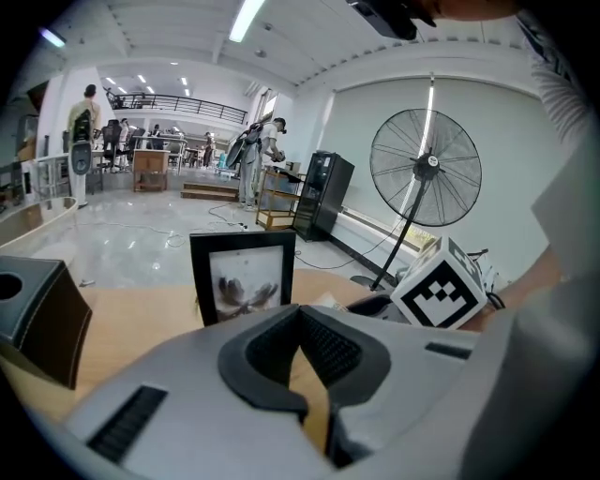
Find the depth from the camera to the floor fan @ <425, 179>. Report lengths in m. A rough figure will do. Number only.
0.7
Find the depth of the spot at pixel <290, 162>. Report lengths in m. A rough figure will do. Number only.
2.7
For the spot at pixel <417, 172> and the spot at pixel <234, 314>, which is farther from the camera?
spot at pixel <417, 172>
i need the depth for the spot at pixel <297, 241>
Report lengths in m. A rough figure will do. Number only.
1.7
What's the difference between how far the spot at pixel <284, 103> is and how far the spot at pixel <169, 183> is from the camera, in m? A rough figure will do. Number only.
0.8
